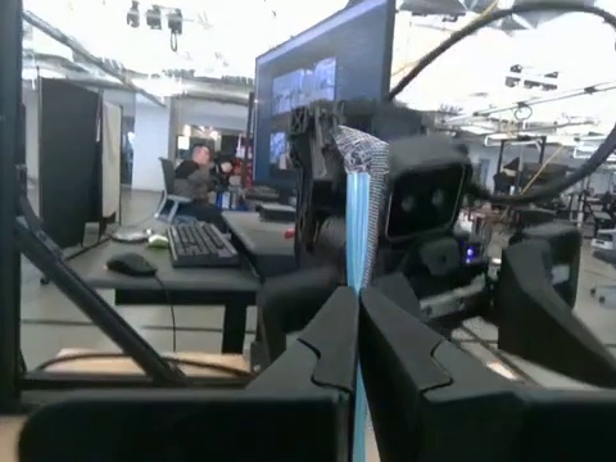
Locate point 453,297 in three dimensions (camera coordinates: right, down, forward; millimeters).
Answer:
(80, 36, 227)

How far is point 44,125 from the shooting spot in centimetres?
343.3

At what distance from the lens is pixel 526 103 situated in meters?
5.201

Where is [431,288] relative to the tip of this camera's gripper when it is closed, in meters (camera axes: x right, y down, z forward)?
(0.055, 0.012, 0.117)

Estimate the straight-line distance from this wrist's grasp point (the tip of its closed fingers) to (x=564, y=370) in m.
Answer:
0.141

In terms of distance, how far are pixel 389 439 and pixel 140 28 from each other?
5525 mm

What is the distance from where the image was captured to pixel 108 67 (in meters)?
4.741

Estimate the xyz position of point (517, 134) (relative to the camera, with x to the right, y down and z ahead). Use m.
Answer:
(2.681, -1.239, 5.248)

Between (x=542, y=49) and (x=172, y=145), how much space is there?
4647 millimetres

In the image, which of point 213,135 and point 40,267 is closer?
point 40,267

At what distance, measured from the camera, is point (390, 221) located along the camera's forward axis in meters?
0.216

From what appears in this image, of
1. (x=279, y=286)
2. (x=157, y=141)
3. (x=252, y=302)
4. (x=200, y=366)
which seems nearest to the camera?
(x=279, y=286)

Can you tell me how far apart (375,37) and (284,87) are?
16.91 inches

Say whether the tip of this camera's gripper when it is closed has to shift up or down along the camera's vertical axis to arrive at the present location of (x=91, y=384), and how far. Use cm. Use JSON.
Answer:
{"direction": "down", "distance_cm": 18.5}

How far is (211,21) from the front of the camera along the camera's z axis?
475.9cm

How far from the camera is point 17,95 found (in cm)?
46.4

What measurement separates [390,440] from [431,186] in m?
0.162

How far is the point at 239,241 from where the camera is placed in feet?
3.673

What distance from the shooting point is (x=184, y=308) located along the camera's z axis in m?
0.887

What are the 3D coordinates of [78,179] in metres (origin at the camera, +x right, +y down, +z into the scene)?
(-1.946, -0.442, 3.565)

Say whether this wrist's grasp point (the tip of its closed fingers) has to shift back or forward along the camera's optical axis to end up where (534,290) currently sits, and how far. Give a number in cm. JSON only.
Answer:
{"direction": "forward", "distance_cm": 9.0}

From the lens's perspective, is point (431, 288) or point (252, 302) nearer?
point (431, 288)

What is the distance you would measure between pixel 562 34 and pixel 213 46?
13.824 ft

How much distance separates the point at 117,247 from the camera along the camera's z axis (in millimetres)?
1104

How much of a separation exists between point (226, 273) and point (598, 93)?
5.988 metres

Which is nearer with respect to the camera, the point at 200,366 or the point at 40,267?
the point at 40,267

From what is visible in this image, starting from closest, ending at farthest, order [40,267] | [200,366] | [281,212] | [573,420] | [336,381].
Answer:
[573,420]
[336,381]
[40,267]
[200,366]
[281,212]
